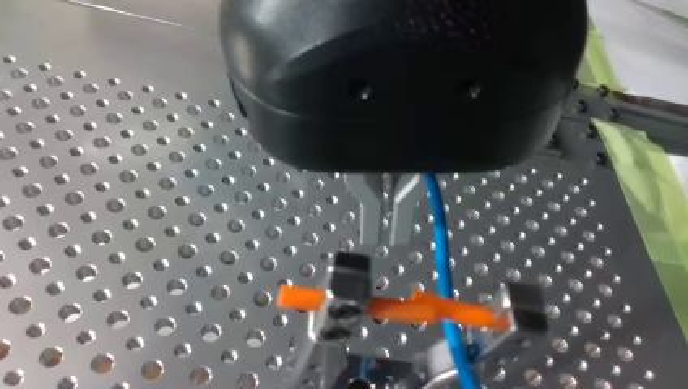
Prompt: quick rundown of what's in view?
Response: A rounded black housing fills the top of the frame, with grey prongs visible below it. Near the bottom, an orange part sits at a pair of metal jaws, with a blue cable running past. Underneath is a metal surface full of holes, with pale green tape along the right side.

Prompt: So which is further, the point located at x=406, y=308 or the desk located at x=122, y=201?
Response: The desk

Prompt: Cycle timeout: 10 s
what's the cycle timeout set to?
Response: 10 s

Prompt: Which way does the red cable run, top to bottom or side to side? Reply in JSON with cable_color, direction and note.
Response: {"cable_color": "blue", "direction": "top to bottom", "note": "the cable is blue, not red"}

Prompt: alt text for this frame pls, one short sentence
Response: A rounded black device and metal jaws with an orange part above a metal work surface.

Prompt: How far does the desk located at x=122, y=201 sit from the point located at x=406, y=308 in centimeters?
Response: Around 22.4 cm

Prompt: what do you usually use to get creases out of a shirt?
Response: An iron

Prompt: If I'm looking through this camera, how far away is the spot at x=284, y=313 in centimeters?
Response: Around 23.8 cm

Prompt: Where along the depth axis is the spot at x=542, y=226, counting from the camera in centimeters?
Response: Around 31.6 cm

